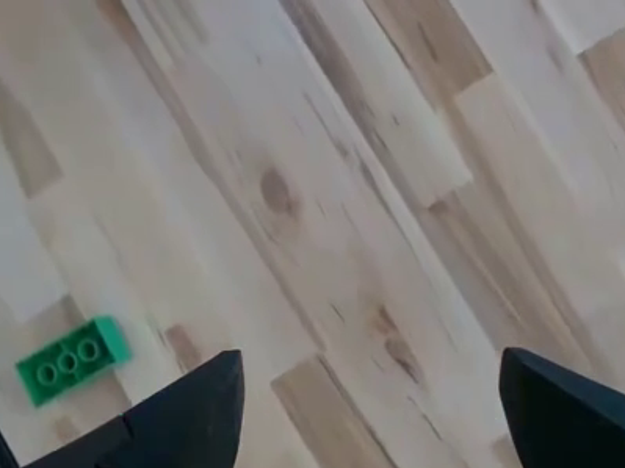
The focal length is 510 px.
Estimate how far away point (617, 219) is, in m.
0.303
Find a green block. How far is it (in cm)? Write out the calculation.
Pixel: (88, 351)
Edge pixels: (24, 384), (121, 334)
Span in the image = sqrt((121 - 24)**2 + (384 - 334)**2) = 109 px
True span ~ 7.0 cm
Distance from the camera = focal length * true span / span in the image = 510 * 7.0 / 109 = 32.8 cm
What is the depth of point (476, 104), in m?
0.312
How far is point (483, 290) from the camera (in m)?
0.312
